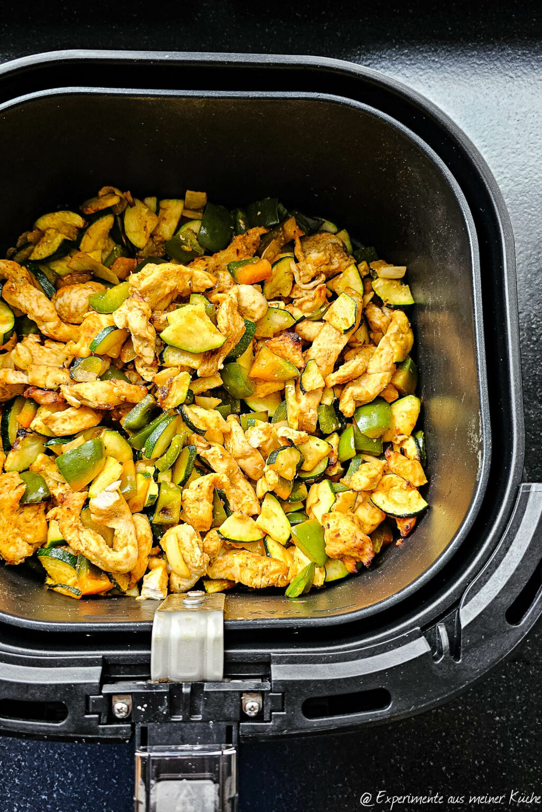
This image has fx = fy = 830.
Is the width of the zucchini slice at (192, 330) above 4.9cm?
No.
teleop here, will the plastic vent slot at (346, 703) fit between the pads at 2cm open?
Yes.
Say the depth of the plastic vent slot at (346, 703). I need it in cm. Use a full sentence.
The camera sees the plastic vent slot at (346, 703) at a depth of 34.5cm.
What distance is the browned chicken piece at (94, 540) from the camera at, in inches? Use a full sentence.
The browned chicken piece at (94, 540) appears at a camera distance of 15.5in.
